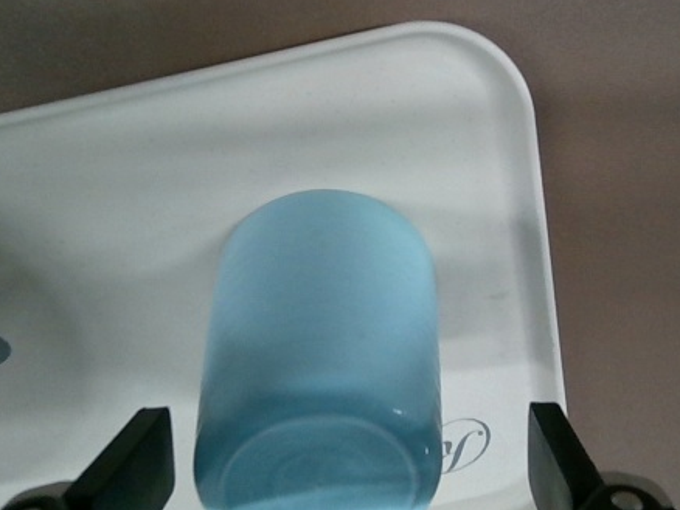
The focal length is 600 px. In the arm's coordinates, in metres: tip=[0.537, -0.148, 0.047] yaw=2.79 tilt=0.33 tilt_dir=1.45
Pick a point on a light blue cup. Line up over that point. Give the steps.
Light blue cup: at (319, 453)
Where the gripper would land: (353, 415)
Offset right in the image: about -0.008 m
Offset up in the image: about 0.021 m, ignoring height (the point only appears below the landing spot because of the viewpoint)
Image right, in the arm's axes = (cos(yaw), sin(yaw)) = (cos(2.79), sin(2.79)) = (-0.939, 0.344)
Image up, in the arm's axes = (-sin(yaw), cos(yaw)) = (-0.344, -0.939)
Move = offset right * image right + offset up * image up = -0.008 * (-0.939, 0.344) + 0.021 * (-0.344, -0.939) = (0.000, -0.022) m
New position = tip + move = (0.537, -0.148) + (0.000, -0.022) = (0.537, -0.170) m
Length of the move = sqrt(0.000^2 + (-0.022)^2) = 0.022 m
Lined up before the move (within 0.02 m)? 0.022 >= 0.02, so no
